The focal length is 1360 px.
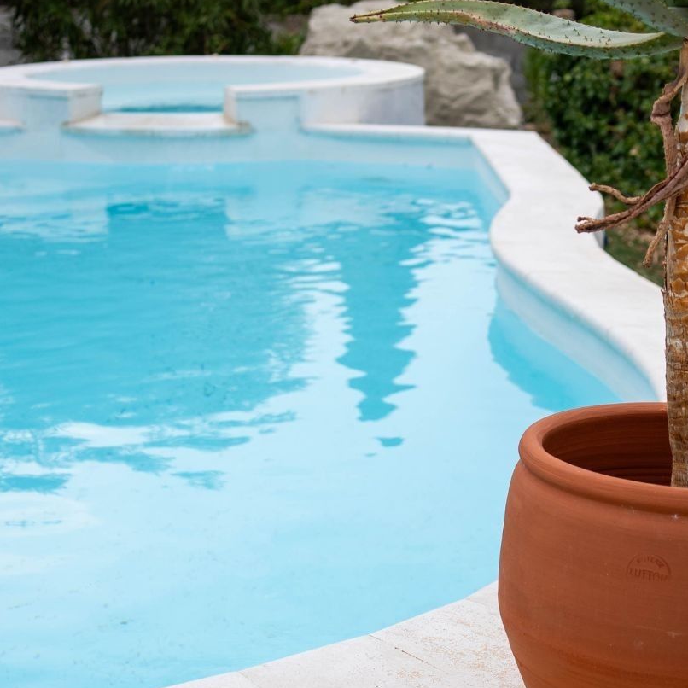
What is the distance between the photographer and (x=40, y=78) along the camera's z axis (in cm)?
1309

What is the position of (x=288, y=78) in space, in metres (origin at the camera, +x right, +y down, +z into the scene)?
(-0.59, -2.80, 14.48)

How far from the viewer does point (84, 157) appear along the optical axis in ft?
37.8

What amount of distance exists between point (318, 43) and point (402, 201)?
555 centimetres

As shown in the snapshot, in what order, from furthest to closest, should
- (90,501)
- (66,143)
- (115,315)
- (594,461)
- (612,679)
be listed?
(66,143) > (115,315) > (90,501) > (594,461) > (612,679)

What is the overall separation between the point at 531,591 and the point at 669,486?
0.95ft

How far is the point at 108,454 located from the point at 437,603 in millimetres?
1598

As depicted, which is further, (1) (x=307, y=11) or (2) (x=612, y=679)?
(1) (x=307, y=11)

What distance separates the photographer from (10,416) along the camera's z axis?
221 inches

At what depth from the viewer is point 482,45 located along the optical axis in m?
20.0

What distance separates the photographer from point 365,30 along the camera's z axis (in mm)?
14388

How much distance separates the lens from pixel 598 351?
551cm

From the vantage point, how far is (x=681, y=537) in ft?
6.91

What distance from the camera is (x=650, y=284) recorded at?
6.19 meters

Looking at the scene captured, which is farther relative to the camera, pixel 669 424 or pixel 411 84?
pixel 411 84

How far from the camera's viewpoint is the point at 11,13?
1721 centimetres

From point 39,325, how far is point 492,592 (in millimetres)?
4181

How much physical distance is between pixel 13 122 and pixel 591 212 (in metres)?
5.77

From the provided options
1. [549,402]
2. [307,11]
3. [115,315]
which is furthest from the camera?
[307,11]

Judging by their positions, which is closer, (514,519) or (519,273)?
(514,519)

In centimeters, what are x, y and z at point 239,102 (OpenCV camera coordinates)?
(-87, -201, 1140)

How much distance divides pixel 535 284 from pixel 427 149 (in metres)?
5.24

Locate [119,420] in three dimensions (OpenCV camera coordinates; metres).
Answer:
(-0.91, 0.31, 5.55)
